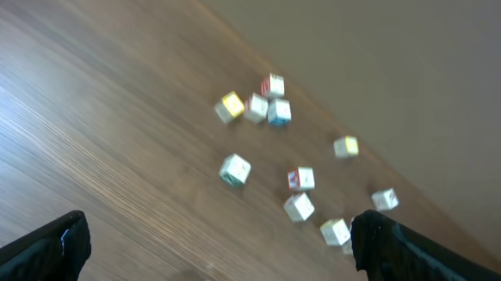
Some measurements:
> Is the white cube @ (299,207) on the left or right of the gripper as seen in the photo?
The white cube @ (299,207) lies to the gripper's right.
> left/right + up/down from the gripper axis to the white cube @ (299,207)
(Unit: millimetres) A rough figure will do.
The alignment correction needed for the white cube @ (299,207) in gripper coordinates is 112 mm to the right and 224 mm down.
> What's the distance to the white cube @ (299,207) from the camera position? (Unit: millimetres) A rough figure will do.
In camera coordinates, the white cube @ (299,207) has a depth of 423 mm.
